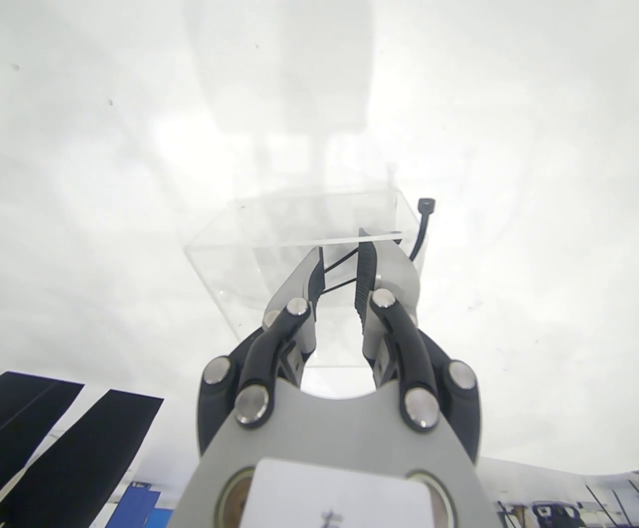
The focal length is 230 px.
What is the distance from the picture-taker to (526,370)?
0.680 feet

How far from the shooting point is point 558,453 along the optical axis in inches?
13.29

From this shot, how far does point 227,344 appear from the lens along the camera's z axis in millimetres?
201

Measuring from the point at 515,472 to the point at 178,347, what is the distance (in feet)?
13.385

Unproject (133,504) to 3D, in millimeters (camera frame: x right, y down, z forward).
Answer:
(-3412, 4283, 3638)

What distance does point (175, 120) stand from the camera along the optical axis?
99 millimetres

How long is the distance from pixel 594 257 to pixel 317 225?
6.50 inches

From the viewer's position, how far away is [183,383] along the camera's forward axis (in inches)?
9.69

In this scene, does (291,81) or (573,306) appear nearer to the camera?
(291,81)

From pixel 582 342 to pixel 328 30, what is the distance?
0.272 metres

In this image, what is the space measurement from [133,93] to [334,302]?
0.495ft

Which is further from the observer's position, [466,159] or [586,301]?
[586,301]

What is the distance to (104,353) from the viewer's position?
215 millimetres

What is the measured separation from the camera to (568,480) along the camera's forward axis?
2.660 meters

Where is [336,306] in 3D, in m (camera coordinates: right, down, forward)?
(-0.002, 0.044, 0.165)

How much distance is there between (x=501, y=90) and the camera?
89 millimetres

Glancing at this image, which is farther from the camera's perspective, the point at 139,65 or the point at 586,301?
the point at 586,301

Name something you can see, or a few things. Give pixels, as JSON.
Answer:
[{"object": "small clear plastic box", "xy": [234, 250]}]
